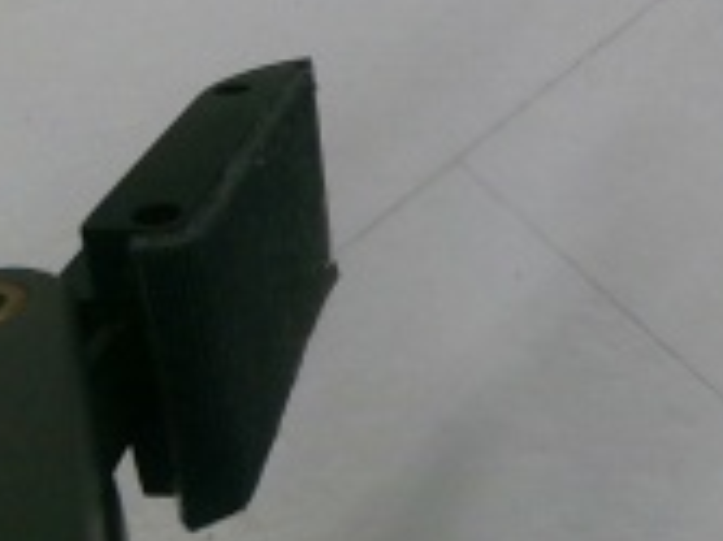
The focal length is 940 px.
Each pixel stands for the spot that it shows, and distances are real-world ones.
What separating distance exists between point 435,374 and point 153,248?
83 millimetres

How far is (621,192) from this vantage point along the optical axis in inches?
6.53

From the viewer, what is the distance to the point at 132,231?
83mm

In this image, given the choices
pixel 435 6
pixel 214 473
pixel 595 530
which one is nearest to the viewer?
pixel 214 473

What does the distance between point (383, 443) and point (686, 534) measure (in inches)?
1.93

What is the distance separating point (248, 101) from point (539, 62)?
94 millimetres

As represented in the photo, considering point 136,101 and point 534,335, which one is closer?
point 534,335

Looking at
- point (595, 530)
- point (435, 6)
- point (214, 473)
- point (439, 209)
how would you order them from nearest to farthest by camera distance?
point (214, 473) < point (595, 530) < point (439, 209) < point (435, 6)

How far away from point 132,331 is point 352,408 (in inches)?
2.94

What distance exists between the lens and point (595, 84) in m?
0.178

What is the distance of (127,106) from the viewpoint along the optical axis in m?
0.190

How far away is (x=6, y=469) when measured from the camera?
2.67 inches

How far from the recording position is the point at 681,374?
0.150 m

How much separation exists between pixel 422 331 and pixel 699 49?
8.0 cm

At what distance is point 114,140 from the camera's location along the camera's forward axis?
18.6 cm

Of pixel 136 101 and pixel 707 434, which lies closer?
pixel 707 434

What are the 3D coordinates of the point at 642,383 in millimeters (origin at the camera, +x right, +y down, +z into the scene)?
(46, 19, 150)

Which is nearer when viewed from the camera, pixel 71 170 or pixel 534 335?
pixel 534 335

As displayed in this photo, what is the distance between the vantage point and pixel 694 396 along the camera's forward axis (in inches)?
5.82

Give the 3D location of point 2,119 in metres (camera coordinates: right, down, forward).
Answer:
(-0.067, -0.029, 0.192)

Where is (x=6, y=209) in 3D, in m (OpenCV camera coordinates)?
(-0.062, -0.011, 0.182)

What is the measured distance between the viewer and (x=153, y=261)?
8.1 centimetres

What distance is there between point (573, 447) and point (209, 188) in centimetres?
8.4
